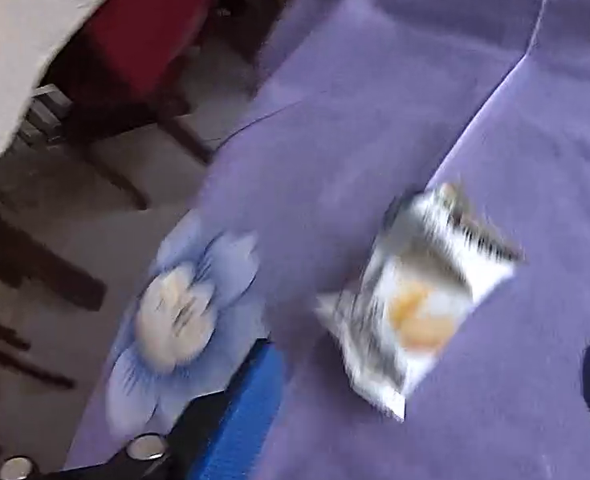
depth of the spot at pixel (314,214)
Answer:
roughly 26.0 cm
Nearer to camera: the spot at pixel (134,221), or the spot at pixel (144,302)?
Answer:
the spot at pixel (144,302)
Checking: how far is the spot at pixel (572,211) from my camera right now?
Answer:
roughly 18.5 cm
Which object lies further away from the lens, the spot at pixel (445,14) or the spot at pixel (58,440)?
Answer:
the spot at pixel (58,440)
